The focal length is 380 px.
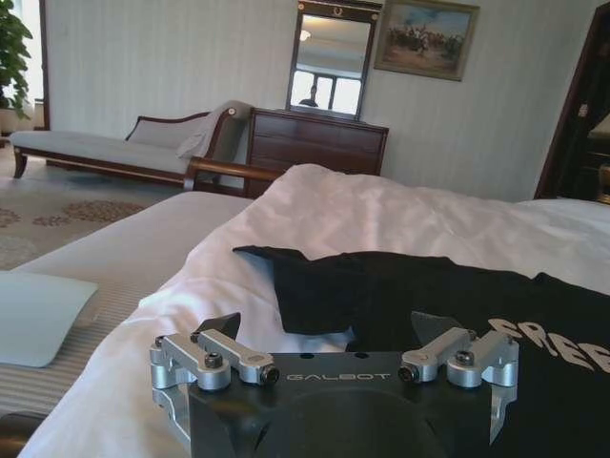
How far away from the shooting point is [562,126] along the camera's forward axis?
3349mm

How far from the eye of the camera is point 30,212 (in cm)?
245.7

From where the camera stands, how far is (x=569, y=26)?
325.9 cm

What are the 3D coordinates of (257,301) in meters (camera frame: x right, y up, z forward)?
(-0.050, -0.068, 0.384)

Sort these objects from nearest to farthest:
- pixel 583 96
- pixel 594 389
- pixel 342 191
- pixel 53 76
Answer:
1. pixel 594 389
2. pixel 342 191
3. pixel 583 96
4. pixel 53 76

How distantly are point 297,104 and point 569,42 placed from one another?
2.455m

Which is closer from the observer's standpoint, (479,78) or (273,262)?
(273,262)

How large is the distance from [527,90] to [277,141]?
2333 millimetres

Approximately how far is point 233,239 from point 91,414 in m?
0.303

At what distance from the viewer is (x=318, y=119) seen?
123.17 inches

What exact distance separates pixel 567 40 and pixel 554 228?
314.7cm

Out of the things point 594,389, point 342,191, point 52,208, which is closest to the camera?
point 594,389

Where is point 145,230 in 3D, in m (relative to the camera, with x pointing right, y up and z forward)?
(-0.477, 0.010, 1.108)

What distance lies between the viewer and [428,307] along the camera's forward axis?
1.502 ft

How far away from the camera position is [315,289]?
420 mm

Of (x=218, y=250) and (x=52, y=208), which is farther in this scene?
(x=52, y=208)

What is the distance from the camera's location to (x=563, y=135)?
335.2 centimetres

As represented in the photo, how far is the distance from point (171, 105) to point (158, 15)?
2.597 ft

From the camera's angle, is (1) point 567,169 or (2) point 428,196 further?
(1) point 567,169

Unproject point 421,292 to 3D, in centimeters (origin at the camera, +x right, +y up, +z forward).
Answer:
(15.2, -7.8, 49.9)

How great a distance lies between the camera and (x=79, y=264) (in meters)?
0.823

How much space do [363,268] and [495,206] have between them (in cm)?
111.9

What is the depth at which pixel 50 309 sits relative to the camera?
0.559 m
